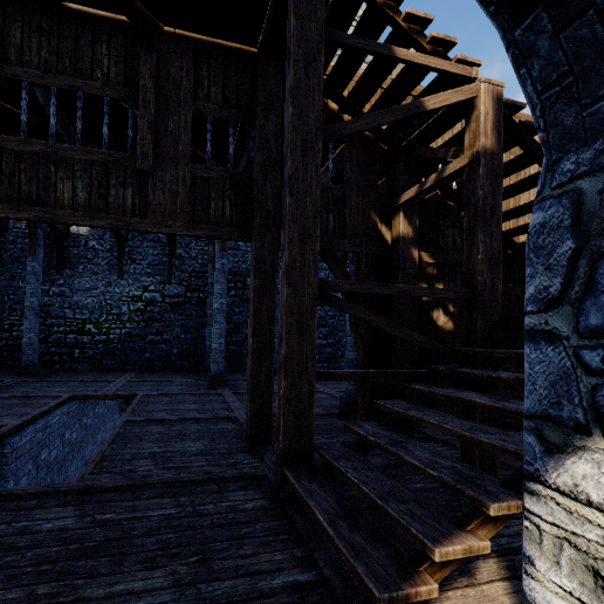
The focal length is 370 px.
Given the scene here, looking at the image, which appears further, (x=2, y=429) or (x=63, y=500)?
(x=2, y=429)

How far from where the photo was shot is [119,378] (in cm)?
1224

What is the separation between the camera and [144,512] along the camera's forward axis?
10.4ft

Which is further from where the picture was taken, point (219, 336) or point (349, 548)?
point (219, 336)

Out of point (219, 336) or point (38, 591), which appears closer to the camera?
point (38, 591)

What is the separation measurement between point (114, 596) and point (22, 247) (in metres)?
16.9

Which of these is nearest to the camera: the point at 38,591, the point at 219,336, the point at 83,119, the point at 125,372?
the point at 38,591

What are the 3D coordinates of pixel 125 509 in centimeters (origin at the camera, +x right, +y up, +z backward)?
(-158, -187, -320)

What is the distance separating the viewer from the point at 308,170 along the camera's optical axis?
12.6 feet

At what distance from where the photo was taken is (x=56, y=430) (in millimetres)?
7557

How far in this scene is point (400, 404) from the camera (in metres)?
3.75

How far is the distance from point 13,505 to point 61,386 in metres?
8.25

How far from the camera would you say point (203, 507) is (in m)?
3.29

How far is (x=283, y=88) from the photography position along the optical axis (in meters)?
6.01

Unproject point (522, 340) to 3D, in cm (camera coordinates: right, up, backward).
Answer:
(248, -45, -424)

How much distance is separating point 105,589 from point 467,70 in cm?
597

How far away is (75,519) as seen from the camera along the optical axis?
2996 mm

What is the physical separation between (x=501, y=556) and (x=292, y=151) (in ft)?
12.7

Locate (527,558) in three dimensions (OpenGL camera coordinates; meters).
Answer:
(1.18, -1.36, -1.90)

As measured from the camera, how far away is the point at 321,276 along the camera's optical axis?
1869 cm

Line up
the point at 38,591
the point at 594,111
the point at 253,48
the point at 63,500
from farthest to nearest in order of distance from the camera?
the point at 253,48 → the point at 63,500 → the point at 38,591 → the point at 594,111

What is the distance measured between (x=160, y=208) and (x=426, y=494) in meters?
4.93

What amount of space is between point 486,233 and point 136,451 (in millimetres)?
5182
